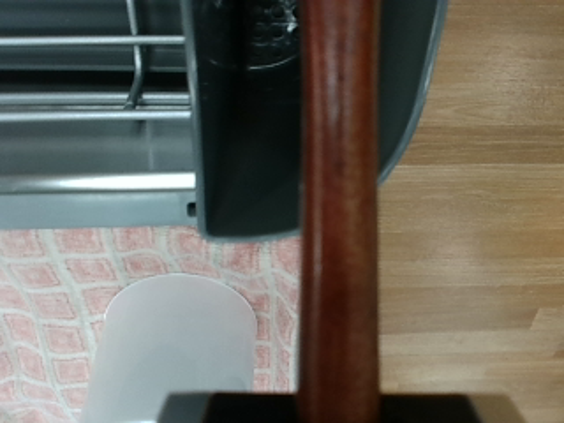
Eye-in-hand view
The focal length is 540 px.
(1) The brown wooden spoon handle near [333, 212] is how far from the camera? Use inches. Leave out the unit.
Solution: 3.0
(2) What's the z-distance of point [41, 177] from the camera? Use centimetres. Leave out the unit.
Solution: 17.5
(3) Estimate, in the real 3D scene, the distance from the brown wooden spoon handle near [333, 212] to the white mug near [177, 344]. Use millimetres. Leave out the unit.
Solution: 158
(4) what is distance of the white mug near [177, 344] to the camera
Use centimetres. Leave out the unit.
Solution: 21.7
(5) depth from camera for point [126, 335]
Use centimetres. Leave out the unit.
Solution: 22.3
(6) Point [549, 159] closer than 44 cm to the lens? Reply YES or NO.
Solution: YES.
